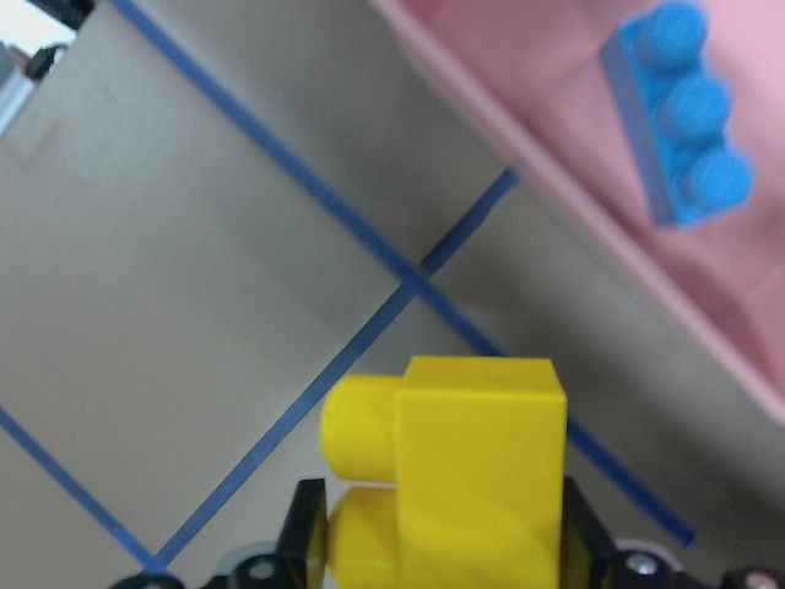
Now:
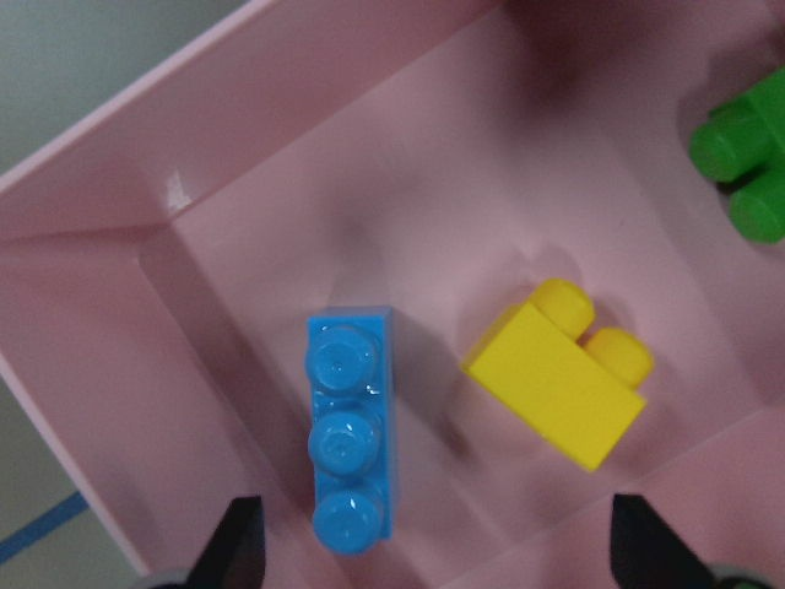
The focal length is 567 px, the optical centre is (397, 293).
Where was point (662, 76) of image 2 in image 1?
out of view
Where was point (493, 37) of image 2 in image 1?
out of view
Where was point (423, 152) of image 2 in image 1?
out of view
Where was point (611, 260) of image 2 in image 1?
out of view
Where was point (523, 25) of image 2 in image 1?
out of view
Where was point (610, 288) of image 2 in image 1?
out of view
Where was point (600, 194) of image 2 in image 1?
out of view
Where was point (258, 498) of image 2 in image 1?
on the gripper
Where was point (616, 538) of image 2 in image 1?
on the gripper
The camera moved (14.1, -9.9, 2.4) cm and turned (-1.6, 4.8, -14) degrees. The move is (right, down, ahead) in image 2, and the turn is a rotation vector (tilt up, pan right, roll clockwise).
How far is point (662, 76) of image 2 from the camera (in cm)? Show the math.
Match in image 1: out of view, so can't triangulate
Depth by eye ~ 25.7 cm
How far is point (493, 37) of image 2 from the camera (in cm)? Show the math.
Match in image 1: out of view, so can't triangulate
Depth by eye ~ 25.8 cm
